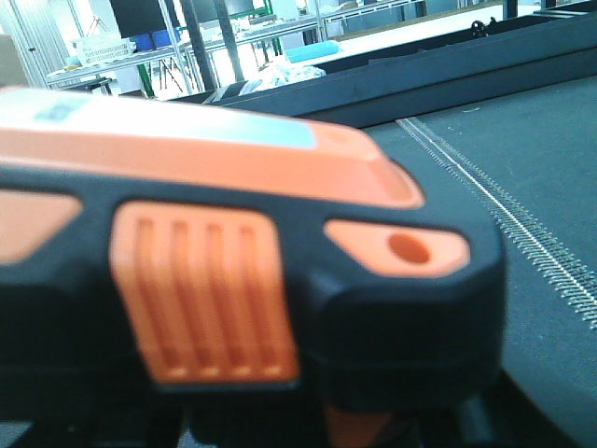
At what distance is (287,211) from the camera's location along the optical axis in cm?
6.6

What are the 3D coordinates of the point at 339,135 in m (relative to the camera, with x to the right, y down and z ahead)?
(0.008, -0.014, 0.087)

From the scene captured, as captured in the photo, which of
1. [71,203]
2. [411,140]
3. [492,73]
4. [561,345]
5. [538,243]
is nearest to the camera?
[71,203]

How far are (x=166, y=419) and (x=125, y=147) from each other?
52mm

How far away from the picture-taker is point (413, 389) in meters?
0.081

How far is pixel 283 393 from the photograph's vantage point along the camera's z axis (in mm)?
68

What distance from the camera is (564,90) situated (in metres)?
0.654

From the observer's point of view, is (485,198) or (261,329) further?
(485,198)

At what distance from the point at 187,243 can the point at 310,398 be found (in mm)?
31

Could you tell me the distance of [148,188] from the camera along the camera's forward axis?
0.211 feet

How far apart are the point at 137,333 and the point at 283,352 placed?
0.065 feet

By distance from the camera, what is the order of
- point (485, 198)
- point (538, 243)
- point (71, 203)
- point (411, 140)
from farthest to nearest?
point (411, 140), point (485, 198), point (538, 243), point (71, 203)

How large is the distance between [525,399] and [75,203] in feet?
0.254

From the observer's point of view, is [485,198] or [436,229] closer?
[436,229]

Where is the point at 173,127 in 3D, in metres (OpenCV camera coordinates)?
(-0.020, -0.014, 0.075)

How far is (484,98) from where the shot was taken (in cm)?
69.9

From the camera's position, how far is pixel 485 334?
0.243 feet

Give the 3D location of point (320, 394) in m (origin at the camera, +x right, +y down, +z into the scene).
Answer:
(0.003, 0.027, 0.068)

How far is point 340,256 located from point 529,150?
0.499 metres

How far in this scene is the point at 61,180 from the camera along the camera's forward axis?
0.064 meters

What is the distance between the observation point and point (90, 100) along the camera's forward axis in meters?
0.085

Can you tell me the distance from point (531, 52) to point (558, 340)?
1.789 feet
